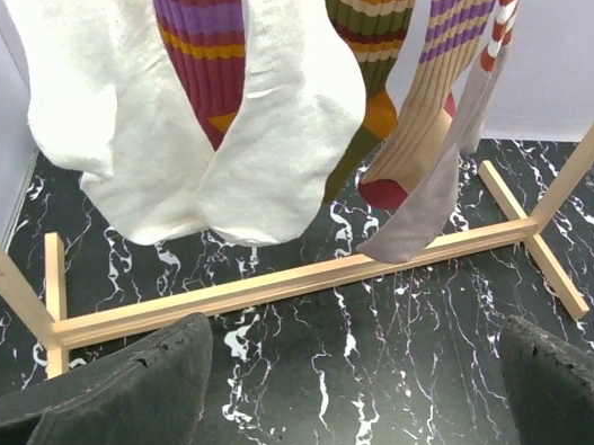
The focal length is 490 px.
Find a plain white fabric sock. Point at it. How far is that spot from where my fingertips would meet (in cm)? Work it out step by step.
Where the fingertips would meet: pixel (354, 323), depth ~ 14.9 cm
Plain white fabric sock: pixel (299, 118), depth ~ 28.8 cm
Forward = object depth - fingertip depth = 28.8 - 14.9 = 13.9 cm
Right of the fingertips ~ -3.5 cm
Down from the fingertips ~ -10.4 cm
Straight-line distance = sqrt(forward**2 + right**2 + down**2) = sqrt(13.9**2 + (-3.5)**2 + (-10.4)**2) = 17.7 cm
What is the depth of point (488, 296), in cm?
62.6
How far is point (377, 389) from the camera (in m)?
0.533
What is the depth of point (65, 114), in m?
0.231
